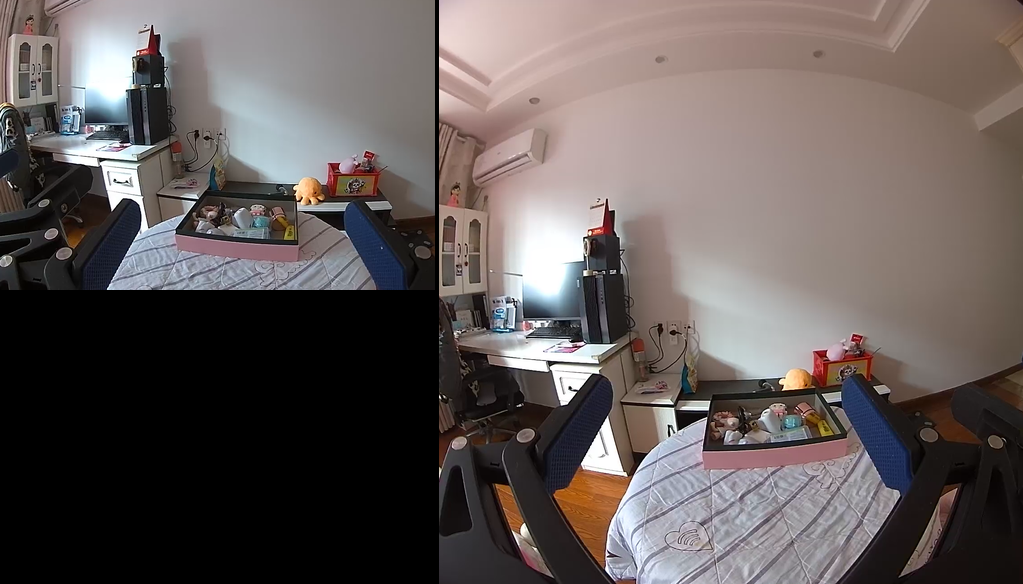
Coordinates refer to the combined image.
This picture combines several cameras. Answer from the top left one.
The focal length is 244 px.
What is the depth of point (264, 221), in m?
0.584
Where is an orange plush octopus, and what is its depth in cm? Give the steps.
Position in the image: (309, 190)
Opposite edges: (306, 176), (311, 204)
Size in the image = √((311 − 306)² + (204 − 176)²) = 28 px
True size ≈ 17.0 cm
Depth = focal length × true size / size in the image = 244 × 17.0 / 28 = 148.1 cm
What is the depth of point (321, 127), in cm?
160.9
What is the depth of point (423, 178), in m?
1.506
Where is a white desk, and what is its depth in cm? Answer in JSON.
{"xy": [99, 155], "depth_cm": 133.6}
